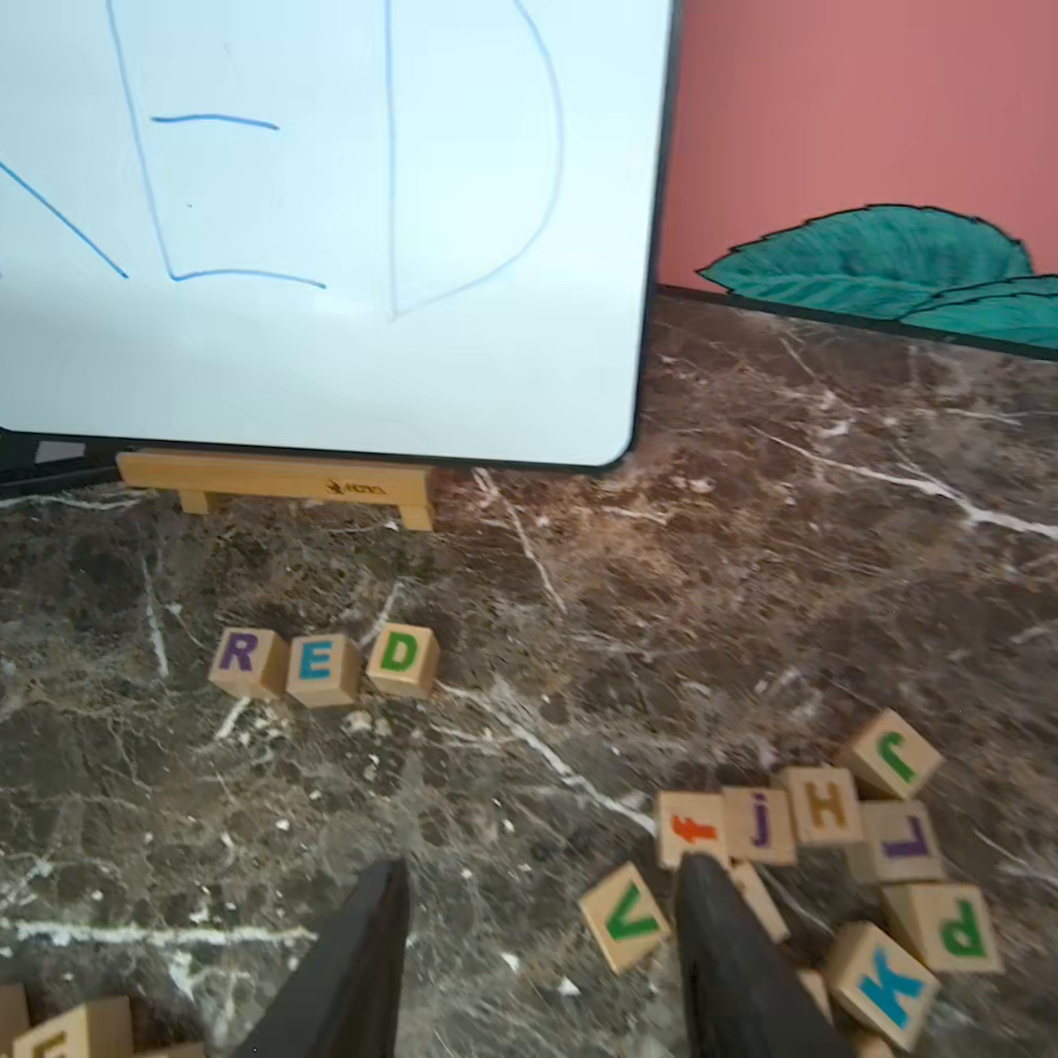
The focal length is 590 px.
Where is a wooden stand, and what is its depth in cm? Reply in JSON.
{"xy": [203, 475], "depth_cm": 35.5}
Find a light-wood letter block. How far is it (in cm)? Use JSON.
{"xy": [621, 909], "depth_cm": 26.1}
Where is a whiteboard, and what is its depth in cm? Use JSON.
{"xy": [244, 222], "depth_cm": 29.7}
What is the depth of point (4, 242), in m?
0.316
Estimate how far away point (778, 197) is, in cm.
45.1
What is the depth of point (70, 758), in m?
0.333
